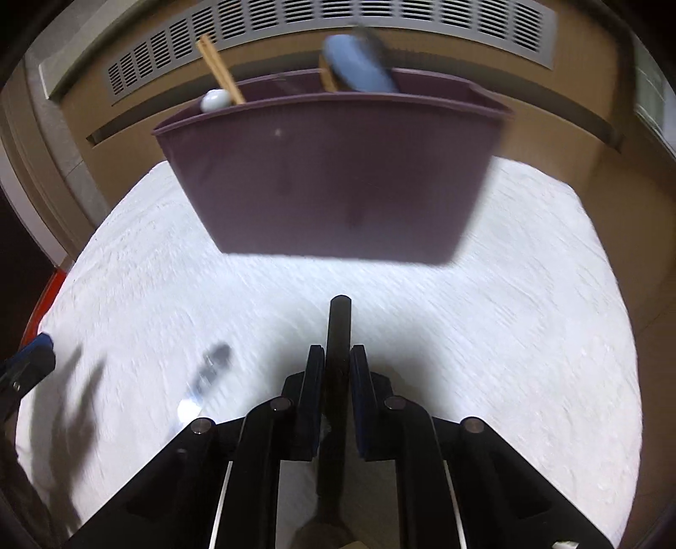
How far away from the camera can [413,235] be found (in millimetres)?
146

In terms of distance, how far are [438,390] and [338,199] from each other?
0.363 ft

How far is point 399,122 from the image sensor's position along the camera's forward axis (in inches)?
3.59

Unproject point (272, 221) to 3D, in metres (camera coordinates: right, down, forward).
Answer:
(-0.039, -0.039, 0.151)

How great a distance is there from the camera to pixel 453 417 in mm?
106

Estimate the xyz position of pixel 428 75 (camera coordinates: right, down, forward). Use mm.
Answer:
(59, -137, 119)

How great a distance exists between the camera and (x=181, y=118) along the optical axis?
0.379 feet

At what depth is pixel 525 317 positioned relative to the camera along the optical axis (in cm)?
13.0

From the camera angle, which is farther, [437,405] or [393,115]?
[437,405]

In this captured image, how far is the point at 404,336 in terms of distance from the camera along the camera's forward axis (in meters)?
0.13

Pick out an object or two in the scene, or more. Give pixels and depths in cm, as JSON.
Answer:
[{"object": "purple caddy", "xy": [333, 178], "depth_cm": 12.1}, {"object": "black utensil handle", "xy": [339, 338], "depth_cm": 13.3}]

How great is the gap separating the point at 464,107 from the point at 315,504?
7.21 inches

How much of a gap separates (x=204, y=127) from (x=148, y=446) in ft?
0.58

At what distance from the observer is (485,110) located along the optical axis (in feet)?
0.25

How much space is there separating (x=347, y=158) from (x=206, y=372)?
0.440ft

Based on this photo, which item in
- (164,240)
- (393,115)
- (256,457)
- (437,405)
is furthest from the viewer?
(164,240)

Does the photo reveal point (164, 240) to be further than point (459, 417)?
Yes

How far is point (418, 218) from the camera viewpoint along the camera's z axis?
136mm
